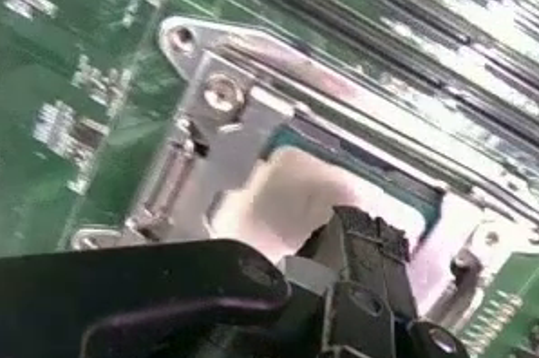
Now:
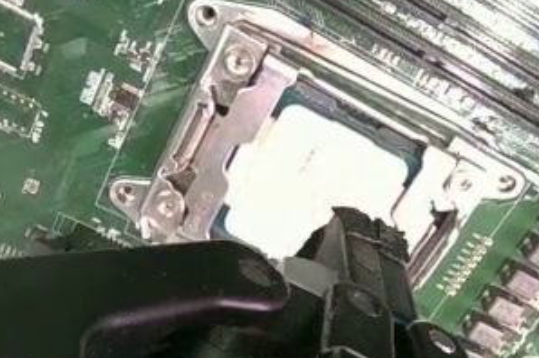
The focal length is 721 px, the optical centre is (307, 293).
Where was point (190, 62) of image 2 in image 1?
[164, 93]
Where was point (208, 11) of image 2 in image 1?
[185, 34]
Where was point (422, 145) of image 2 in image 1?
[440, 192]
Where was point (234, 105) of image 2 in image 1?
[215, 145]
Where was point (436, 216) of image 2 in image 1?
[456, 272]
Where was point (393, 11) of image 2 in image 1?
[406, 34]
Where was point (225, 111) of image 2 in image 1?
[205, 151]
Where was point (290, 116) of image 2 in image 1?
[282, 159]
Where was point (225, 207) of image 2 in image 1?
hidden
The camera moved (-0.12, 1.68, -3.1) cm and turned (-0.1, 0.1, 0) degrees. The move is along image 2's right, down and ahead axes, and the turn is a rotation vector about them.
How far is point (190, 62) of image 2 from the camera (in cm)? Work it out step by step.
Match in image 1: (164, 93)
Lens distortion: small
Corrected for the turn = (164, 93) rotated by (0.1, -0.1, 0) degrees = (163, 92)
Shift in y = 92 - 62 = 30 px
Pixels from centre = 92 - 293 = -201 px
Depth = (focal length · move down - pixels from centre · move ahead) / shift = (721 · 1.68 - (-201) · (-3.1)) / 30 = (1211.28 - 623.1) / 30 = 588.18 / 30 = 19.6 cm
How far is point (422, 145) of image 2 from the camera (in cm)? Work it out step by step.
Match in image 1: (440, 192)
Lens distortion: small
Corrected for the turn = (440, 192) rotated by (0.1, -0.1, 0) degrees = (439, 191)
Shift in y = 191 - 145 = 46 px
Pixels from centre = 191 - 293 = -102 px
Depth = (focal length · move down - pixels from centre · move ahead) / shift = (721 · 1.68 - (-102) · (-3.1)) / 46 = (1211.28 - 316.2) / 46 = 895.08 / 46 = 19.5 cm
